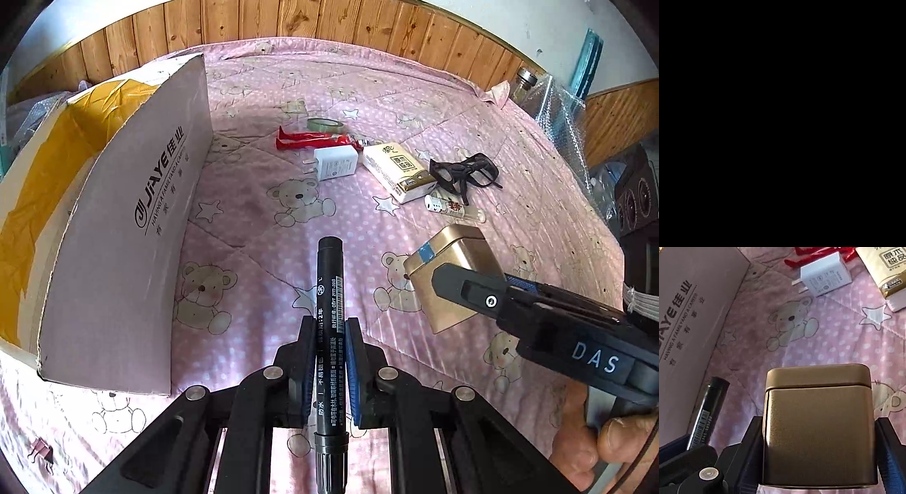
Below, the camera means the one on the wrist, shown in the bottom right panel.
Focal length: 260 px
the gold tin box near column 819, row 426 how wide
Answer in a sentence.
The gold tin box near column 819, row 426 is approximately 0.045 meters in width.
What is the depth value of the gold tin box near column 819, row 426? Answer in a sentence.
The depth of the gold tin box near column 819, row 426 is 0.101 meters.
